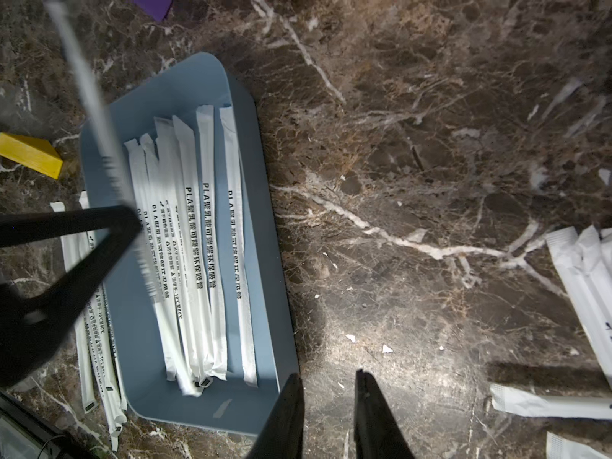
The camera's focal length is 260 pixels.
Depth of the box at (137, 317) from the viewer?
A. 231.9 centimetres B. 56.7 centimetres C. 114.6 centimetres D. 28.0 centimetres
D. 28.0 centimetres
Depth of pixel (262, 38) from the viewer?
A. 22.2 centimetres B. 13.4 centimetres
A. 22.2 centimetres
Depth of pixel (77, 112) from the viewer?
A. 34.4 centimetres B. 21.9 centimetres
A. 34.4 centimetres
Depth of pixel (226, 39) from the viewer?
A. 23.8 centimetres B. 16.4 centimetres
A. 23.8 centimetres
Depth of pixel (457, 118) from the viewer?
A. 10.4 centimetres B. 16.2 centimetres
B. 16.2 centimetres
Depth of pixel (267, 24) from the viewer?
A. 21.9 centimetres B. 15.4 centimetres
A. 21.9 centimetres
